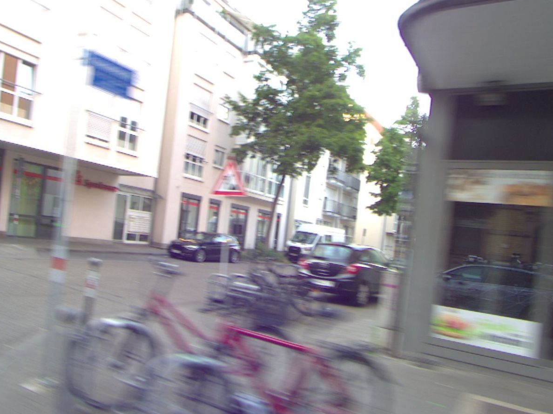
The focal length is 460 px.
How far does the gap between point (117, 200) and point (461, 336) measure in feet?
61.2

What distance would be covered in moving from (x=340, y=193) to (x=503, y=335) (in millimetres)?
39213

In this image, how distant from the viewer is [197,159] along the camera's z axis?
30303 mm

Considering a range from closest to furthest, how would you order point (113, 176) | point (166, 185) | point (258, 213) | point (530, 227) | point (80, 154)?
1. point (530, 227)
2. point (80, 154)
3. point (113, 176)
4. point (166, 185)
5. point (258, 213)

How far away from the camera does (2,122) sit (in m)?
14.1

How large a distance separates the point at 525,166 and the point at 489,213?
666 mm

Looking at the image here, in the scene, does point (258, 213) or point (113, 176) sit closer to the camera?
point (113, 176)

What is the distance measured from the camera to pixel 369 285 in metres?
11.2

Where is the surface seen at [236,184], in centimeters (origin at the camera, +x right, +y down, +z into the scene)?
(-82, -42, 923)

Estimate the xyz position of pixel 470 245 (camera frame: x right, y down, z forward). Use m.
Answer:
(2.46, 0.48, 6.10)

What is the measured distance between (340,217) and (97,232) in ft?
86.7

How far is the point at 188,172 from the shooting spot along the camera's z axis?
1006 inches

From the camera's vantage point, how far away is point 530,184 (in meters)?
5.73

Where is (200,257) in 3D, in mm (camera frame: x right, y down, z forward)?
(-3499, 2201, 20566)

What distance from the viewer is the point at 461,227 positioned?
20.6ft

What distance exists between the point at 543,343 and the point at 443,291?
1254 millimetres

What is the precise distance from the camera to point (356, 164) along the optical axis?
24.8 m

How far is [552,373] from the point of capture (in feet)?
17.7

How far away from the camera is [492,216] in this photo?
6.08 metres

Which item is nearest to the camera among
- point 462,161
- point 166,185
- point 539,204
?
point 539,204

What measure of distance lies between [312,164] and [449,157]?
57.1 feet

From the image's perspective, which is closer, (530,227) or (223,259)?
(530,227)

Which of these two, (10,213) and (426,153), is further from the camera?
(10,213)
